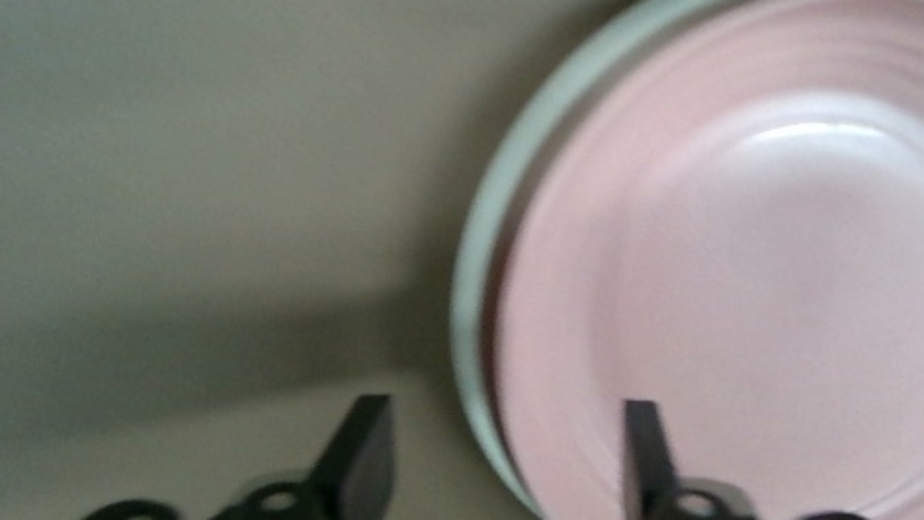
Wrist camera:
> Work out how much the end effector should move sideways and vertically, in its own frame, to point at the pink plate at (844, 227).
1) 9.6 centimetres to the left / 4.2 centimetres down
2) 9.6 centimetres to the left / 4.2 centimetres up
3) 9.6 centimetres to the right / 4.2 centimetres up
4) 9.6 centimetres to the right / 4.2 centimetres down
3)
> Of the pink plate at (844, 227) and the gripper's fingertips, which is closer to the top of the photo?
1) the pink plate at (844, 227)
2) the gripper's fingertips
1)
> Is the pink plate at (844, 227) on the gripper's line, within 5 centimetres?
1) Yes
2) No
2)
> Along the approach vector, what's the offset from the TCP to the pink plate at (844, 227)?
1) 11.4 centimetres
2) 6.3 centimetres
2)
